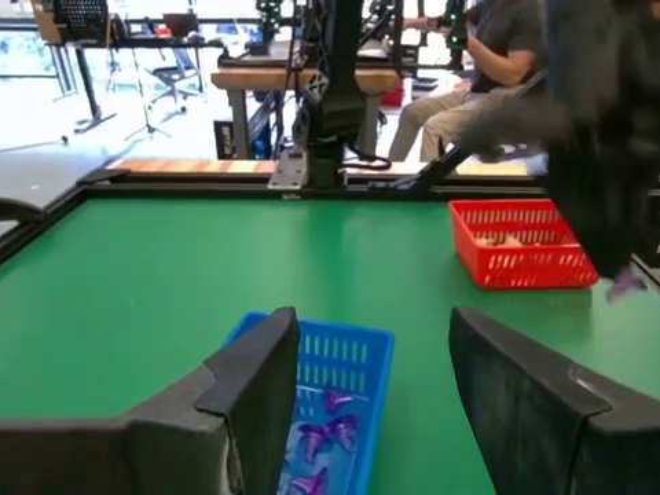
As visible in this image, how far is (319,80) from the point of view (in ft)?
1.956

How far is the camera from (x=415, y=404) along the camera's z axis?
0.330 metres

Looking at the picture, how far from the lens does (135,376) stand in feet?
1.166

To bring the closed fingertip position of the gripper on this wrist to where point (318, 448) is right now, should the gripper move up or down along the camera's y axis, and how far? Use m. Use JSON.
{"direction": "down", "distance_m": 0.112}

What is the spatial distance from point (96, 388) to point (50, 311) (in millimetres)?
134

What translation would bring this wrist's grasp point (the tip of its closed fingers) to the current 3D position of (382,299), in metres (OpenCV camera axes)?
(0.043, 0.032, 0.342)

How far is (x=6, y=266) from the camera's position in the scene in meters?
0.506

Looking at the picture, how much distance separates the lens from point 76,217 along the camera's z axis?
24.29 inches

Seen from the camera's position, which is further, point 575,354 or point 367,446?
point 575,354

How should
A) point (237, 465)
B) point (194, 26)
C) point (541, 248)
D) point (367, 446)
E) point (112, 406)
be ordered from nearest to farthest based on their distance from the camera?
point (237, 465), point (367, 446), point (112, 406), point (541, 248), point (194, 26)

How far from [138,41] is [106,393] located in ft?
12.188

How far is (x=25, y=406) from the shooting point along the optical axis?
0.325 meters

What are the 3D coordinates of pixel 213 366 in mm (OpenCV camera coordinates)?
(-19, 20, 75)

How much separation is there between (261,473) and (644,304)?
492 millimetres

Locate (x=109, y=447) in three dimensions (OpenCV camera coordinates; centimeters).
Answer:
(-1.8, 1.6, 3.6)

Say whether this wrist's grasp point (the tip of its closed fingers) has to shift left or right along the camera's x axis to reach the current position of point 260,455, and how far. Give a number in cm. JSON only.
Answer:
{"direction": "left", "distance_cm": 2.2}

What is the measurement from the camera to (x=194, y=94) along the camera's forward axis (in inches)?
145.66

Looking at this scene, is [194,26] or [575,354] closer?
[575,354]

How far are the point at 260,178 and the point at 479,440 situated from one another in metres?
0.652

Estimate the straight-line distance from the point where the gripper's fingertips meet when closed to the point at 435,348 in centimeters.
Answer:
29.6

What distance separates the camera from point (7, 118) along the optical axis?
12.140 feet

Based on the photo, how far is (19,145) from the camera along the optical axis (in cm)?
343.8

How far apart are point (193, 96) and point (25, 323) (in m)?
3.693

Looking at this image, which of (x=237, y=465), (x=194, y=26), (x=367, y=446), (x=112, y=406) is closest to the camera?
(x=237, y=465)

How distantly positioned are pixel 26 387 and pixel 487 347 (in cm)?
38.2

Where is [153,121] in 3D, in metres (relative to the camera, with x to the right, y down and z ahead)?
(-1.457, -1.037, 3.675)
